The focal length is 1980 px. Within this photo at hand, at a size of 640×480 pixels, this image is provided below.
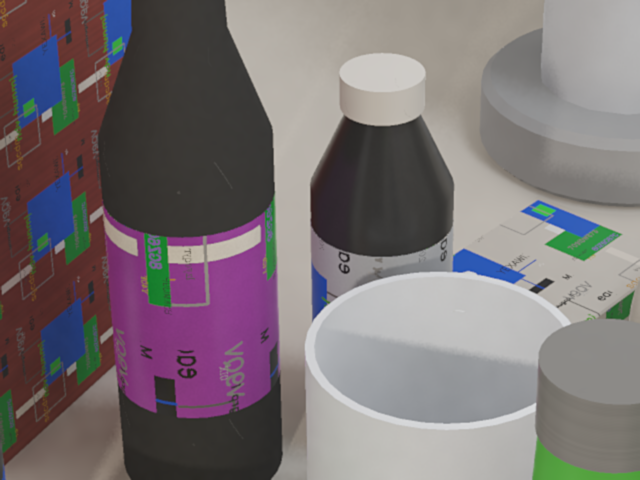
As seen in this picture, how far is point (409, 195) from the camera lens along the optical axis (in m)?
0.695

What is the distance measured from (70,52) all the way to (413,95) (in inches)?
5.00

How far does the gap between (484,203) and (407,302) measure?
224 millimetres

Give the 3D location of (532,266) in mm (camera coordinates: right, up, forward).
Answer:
(87, -11, 811)

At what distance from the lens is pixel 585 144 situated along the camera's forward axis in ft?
2.907

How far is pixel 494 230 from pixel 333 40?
0.815 ft

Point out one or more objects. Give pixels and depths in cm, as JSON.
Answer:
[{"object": "mug", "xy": [426, 376], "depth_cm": 70.7}]

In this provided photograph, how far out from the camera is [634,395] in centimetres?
39.0

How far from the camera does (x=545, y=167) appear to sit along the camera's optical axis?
0.902m

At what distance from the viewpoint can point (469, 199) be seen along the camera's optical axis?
0.909 m

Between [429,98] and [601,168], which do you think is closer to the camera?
[601,168]

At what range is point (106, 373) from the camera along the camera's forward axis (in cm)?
79.6

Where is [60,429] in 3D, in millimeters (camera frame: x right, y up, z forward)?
(-100, -73, 765)

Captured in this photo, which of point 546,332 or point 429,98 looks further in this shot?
point 429,98

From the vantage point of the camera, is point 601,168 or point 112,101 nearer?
point 112,101

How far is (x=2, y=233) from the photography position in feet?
2.315

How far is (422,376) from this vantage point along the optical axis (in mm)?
707

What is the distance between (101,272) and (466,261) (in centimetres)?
15.1
